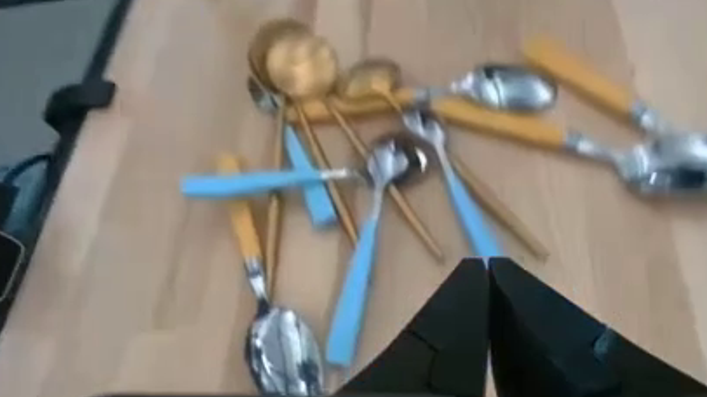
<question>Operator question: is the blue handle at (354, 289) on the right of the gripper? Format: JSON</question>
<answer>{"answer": false}</answer>
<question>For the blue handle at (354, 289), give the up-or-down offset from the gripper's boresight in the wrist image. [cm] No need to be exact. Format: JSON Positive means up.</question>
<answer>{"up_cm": -11}</answer>
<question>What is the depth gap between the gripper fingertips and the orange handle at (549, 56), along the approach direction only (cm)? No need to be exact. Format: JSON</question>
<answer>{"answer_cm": 30}</answer>
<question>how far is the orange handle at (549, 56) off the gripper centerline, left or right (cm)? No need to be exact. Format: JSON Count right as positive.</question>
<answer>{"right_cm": 7}</answer>
